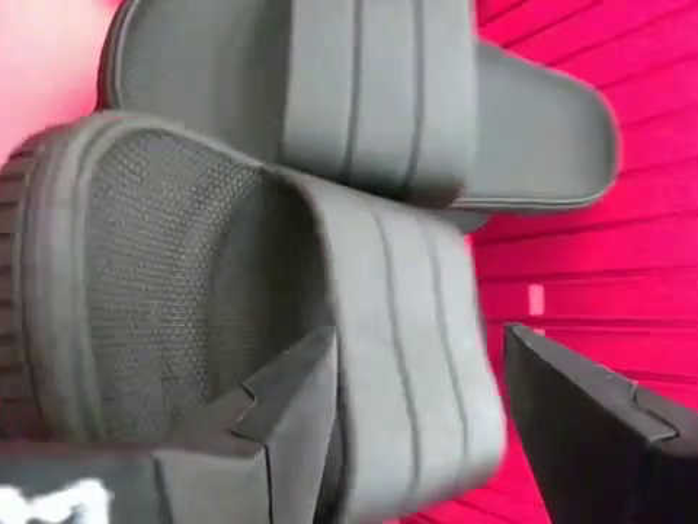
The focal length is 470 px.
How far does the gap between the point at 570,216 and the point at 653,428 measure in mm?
286

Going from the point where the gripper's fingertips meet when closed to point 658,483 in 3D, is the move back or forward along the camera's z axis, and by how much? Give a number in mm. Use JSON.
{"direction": "back", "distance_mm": 54}

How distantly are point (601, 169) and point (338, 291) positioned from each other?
8.12 inches

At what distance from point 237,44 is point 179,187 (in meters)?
0.09

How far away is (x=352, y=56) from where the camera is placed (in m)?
0.17

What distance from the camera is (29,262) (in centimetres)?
9.6

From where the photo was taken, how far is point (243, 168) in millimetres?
135

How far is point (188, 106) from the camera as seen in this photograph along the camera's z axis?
0.17 meters

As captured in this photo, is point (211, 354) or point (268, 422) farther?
point (211, 354)

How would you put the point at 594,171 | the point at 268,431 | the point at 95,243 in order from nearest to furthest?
the point at 268,431 < the point at 95,243 < the point at 594,171

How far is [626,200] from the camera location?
0.951 feet

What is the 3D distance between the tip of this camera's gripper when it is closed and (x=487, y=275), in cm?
26.8

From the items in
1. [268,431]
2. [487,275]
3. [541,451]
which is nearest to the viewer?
[268,431]

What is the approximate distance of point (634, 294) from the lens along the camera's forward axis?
0.919 feet

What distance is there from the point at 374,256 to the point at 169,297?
5.6cm

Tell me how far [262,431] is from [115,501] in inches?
0.99

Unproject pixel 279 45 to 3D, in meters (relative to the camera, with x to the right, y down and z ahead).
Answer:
(-0.024, -0.076, 0.168)

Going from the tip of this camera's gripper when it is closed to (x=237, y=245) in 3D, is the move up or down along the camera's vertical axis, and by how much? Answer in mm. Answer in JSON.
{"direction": "up", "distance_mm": 24}

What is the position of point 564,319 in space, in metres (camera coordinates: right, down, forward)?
(0.146, 0.039, 0.311)

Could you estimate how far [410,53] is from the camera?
17.3 cm

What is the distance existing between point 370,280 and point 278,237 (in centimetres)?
2.9

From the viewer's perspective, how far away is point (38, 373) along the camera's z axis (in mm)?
97

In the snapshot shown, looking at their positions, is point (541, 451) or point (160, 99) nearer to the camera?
point (541, 451)

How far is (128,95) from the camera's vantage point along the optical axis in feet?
0.53

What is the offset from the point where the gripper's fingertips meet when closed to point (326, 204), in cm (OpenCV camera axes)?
(-2.2, -3.5, 2.5)

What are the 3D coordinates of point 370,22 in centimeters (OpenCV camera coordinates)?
(0.8, -8.8, 17.2)

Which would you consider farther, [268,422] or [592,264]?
[592,264]
